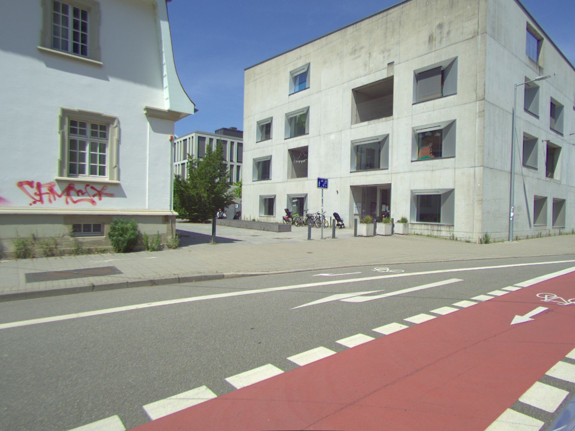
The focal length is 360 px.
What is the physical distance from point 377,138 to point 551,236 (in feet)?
41.6

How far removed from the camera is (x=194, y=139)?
57559 millimetres

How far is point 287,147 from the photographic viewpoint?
3042 centimetres

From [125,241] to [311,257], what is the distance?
18.1 feet

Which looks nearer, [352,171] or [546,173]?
[352,171]

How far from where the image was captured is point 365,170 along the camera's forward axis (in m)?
23.6

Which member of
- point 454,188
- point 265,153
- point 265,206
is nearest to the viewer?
point 454,188

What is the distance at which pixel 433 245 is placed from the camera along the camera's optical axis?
15464mm

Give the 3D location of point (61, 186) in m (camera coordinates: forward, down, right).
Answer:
(10.01, -0.75, -6.13)

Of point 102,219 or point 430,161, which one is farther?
point 430,161

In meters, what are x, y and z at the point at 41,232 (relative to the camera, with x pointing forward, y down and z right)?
(9.66, 0.43, -6.40)

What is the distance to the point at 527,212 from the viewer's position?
834 inches

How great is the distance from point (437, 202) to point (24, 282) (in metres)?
23.6

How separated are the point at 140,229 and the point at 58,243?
2.12 meters

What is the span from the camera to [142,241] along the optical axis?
11.2 metres

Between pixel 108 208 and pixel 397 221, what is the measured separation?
15126mm

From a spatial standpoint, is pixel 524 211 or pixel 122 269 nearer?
pixel 122 269

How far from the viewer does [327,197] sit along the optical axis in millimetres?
26511

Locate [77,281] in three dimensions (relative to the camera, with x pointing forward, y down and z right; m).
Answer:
(7.20, 1.23, -4.09)

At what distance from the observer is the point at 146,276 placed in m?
7.83

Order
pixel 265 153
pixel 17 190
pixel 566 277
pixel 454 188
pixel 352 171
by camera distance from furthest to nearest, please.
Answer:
pixel 265 153 → pixel 352 171 → pixel 454 188 → pixel 17 190 → pixel 566 277

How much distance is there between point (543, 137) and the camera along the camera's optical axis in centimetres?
2265

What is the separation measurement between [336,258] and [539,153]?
1942 cm
